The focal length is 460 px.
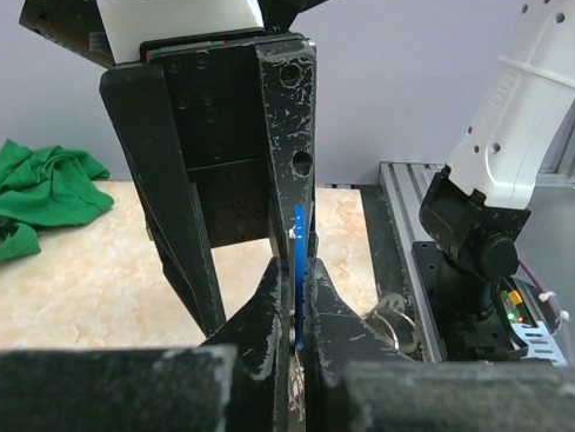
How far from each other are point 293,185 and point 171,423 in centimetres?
14.1

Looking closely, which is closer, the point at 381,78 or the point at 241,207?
the point at 241,207

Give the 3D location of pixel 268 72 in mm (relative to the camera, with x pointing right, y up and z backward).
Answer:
(-6, 50, -159)

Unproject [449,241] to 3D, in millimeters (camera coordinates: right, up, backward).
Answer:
(145, -23, -408)

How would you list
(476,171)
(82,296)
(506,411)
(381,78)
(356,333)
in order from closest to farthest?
(506,411)
(356,333)
(476,171)
(82,296)
(381,78)

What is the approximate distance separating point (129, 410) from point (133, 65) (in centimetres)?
14.6

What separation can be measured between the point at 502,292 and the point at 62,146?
683 millimetres

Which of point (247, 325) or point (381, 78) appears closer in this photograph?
point (247, 325)

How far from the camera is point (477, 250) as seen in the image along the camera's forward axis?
39.3 centimetres

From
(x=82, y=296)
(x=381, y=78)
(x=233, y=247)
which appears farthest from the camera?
(x=381, y=78)

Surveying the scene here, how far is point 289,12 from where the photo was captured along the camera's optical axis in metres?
0.224

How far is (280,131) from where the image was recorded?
0.545 ft

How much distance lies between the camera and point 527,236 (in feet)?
1.948

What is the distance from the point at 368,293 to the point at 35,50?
584 mm

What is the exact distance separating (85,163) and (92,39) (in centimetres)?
52.0

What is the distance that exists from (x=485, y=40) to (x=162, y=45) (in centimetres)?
60.7

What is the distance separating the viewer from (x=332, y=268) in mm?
540

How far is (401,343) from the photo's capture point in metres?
0.469

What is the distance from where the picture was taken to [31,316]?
475 mm

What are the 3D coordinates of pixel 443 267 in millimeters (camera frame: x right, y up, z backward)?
(157, -52, -459)

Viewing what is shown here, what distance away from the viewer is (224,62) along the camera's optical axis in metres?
0.162

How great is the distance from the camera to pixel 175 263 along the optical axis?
173mm

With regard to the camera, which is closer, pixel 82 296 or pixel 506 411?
pixel 506 411
